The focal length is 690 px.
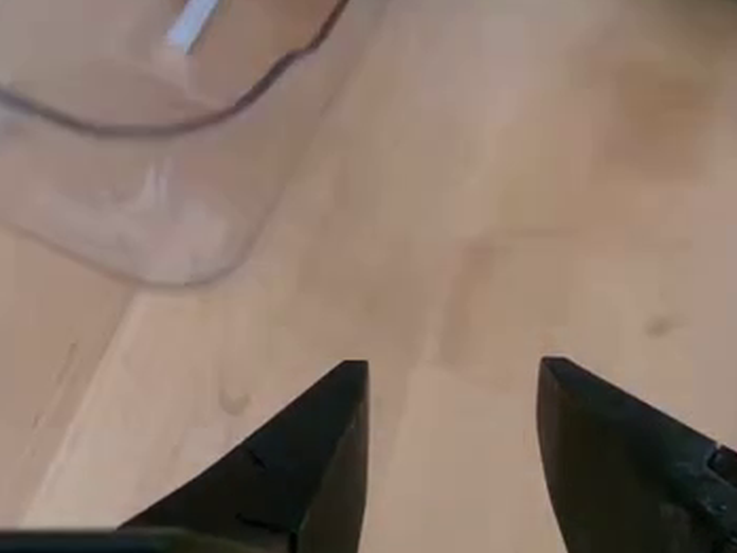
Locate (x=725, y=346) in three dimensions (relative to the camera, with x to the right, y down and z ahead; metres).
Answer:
(0.132, 0.026, 0.247)

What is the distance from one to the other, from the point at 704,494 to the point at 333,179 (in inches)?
7.81

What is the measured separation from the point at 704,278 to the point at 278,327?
0.161 meters

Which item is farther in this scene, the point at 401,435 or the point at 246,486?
the point at 401,435

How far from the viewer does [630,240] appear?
0.845ft

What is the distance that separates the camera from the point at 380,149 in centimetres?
25.5

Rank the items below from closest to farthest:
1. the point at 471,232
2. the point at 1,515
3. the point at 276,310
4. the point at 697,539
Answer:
the point at 697,539 → the point at 1,515 → the point at 276,310 → the point at 471,232

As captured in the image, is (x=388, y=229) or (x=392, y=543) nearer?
(x=392, y=543)

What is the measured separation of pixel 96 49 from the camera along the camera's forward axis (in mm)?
251

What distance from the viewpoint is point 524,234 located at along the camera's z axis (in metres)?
0.251

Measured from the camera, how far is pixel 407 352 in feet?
0.746

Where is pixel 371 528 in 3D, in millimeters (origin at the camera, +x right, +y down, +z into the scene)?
(1, 75, 205)

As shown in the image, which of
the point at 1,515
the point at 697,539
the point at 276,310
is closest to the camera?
the point at 697,539

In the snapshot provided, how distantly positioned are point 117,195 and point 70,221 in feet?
0.055

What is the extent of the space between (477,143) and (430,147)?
19 mm

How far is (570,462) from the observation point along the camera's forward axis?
0.089 m

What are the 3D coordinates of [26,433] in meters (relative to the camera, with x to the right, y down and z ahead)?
(-0.099, 0.045, 0.201)

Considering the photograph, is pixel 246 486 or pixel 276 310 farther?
pixel 276 310

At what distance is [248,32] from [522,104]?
11.1 cm

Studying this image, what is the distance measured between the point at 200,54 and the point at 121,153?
51 millimetres

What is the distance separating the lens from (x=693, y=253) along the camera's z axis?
26.0 centimetres

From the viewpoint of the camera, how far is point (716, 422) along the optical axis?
23.5cm

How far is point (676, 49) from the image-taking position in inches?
11.75
